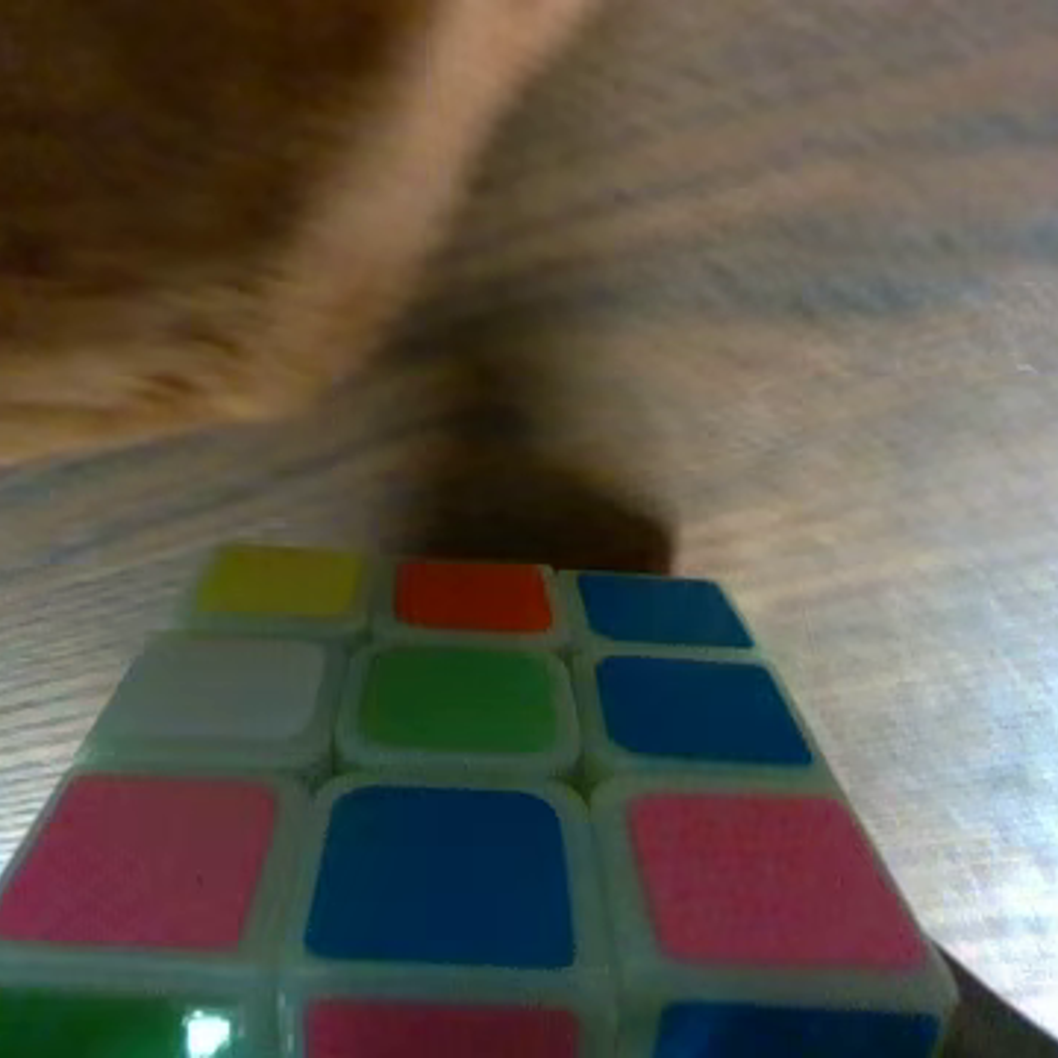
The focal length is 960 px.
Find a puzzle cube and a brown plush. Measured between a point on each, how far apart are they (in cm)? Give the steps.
Puzzle cube: pixel (448, 941), depth: about 5.9 cm
Brown plush: pixel (227, 151), depth: about 11.6 cm
Offset across the image: about 7.6 cm
Depth offset = 11.6 - 5.9 = 5.7 cm
Total distance = sqrt(offset across the image^2 + depth offset^2) = sqrt(7.6^2 + 5.7^2) = 9.5 cm
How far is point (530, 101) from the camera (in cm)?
10.9
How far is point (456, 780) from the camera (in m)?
0.072
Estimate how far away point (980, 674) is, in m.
0.108
